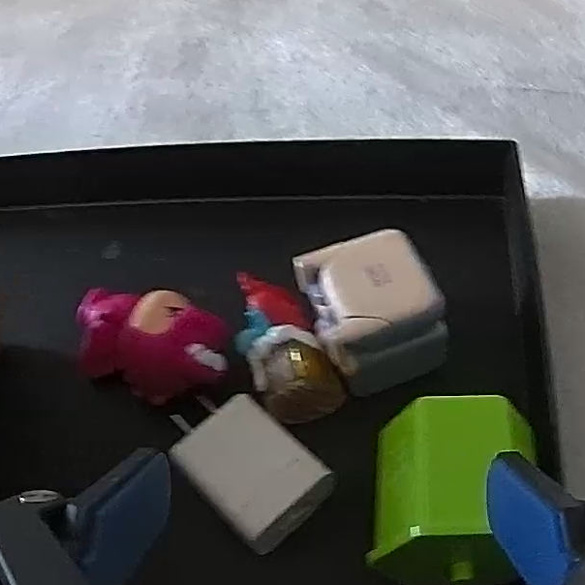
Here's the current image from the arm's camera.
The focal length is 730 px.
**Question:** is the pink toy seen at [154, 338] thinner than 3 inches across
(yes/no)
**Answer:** Yes.

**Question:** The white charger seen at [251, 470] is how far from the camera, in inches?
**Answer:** 9.2 inches.

